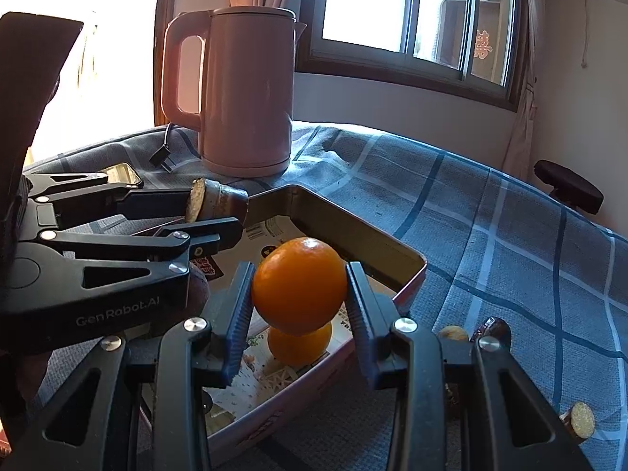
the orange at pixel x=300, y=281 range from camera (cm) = 9.9
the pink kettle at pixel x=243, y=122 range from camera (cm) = 36.8
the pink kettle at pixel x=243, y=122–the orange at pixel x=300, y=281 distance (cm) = 30.6
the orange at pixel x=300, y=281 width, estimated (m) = 0.038
